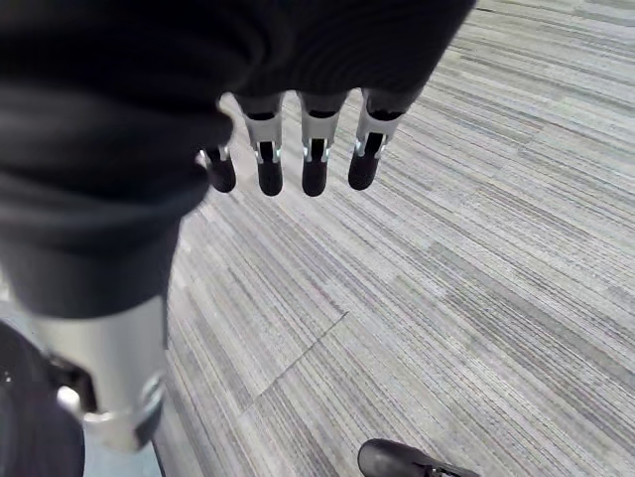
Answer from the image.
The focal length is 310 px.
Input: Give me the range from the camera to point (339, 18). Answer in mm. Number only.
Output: 62
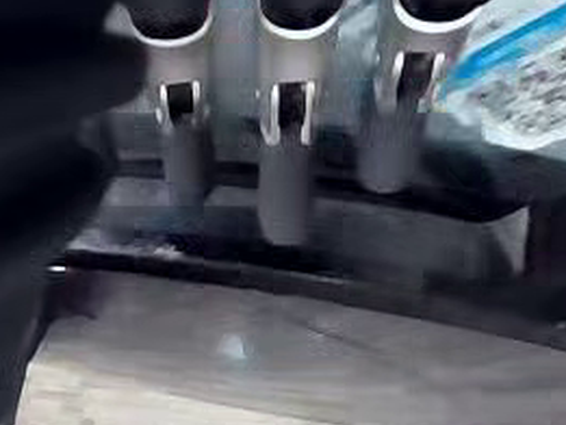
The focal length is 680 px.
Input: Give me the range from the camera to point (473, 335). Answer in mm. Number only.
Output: 230
